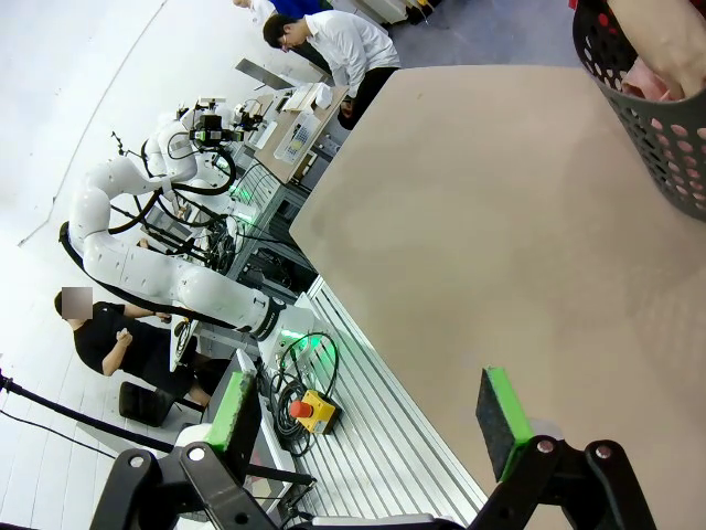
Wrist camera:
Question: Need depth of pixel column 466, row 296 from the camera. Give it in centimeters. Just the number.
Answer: 56

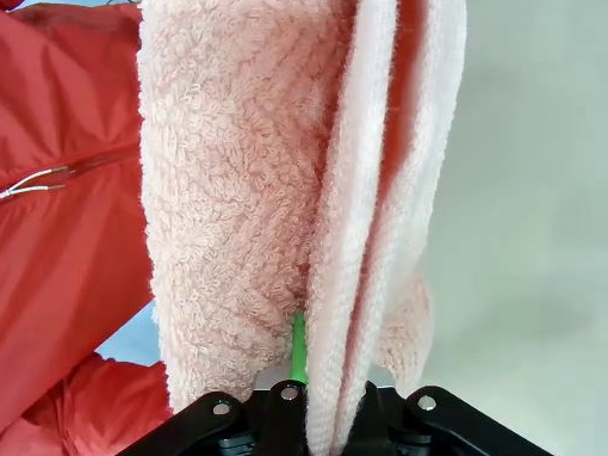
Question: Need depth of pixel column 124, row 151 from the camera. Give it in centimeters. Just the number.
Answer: 43

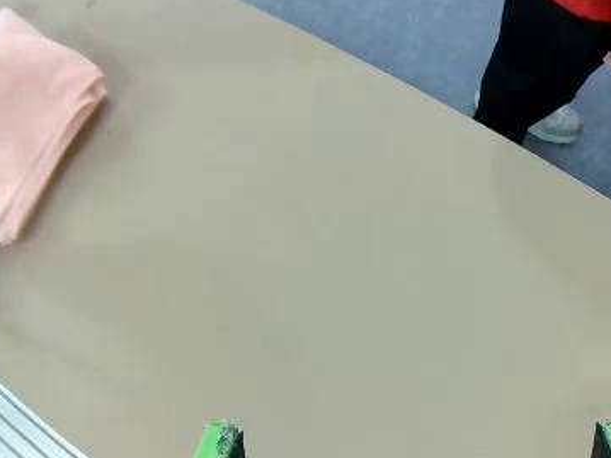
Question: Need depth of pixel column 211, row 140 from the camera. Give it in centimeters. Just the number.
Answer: 77

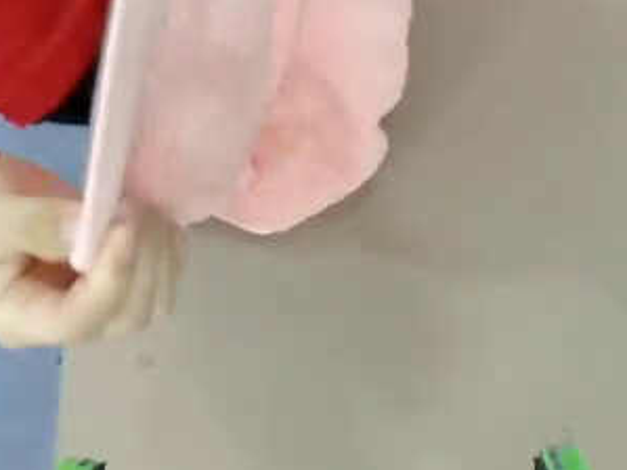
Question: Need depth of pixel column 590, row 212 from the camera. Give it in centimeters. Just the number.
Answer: 58

